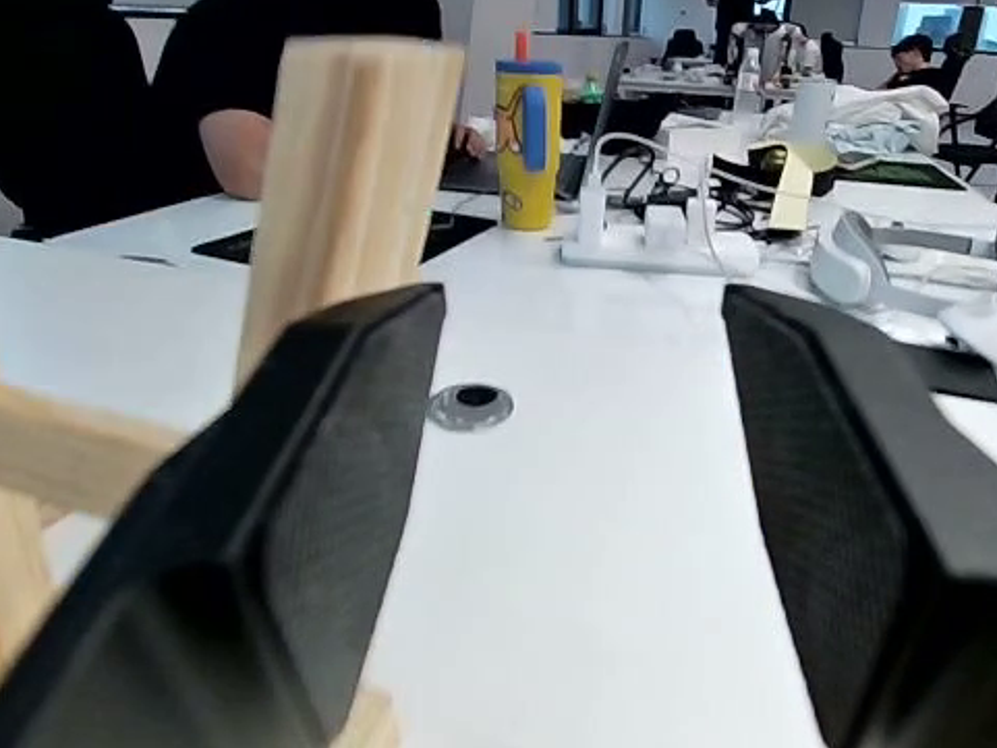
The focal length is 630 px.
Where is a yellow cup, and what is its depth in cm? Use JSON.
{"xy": [529, 88], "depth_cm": 74.6}
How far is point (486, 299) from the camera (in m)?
0.605
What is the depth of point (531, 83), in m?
0.747
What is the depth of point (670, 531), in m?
0.320
